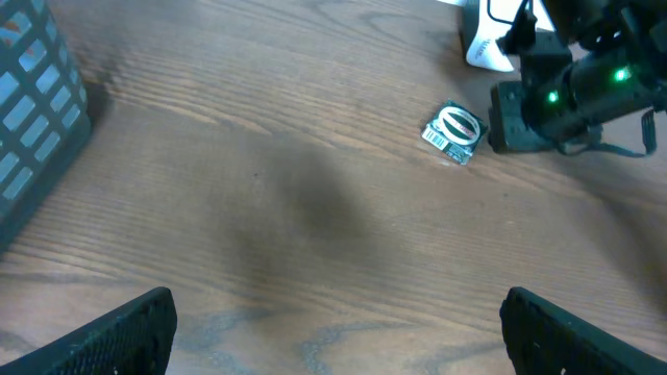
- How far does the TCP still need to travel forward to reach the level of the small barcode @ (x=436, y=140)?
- 33.5 cm or so.
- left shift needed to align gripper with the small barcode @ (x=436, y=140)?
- nope
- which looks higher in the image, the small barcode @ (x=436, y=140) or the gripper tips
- In the image, the small barcode @ (x=436, y=140) appears higher than the gripper tips.
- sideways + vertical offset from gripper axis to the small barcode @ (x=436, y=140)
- Move 12.4 cm to the right and 6.0 cm down.
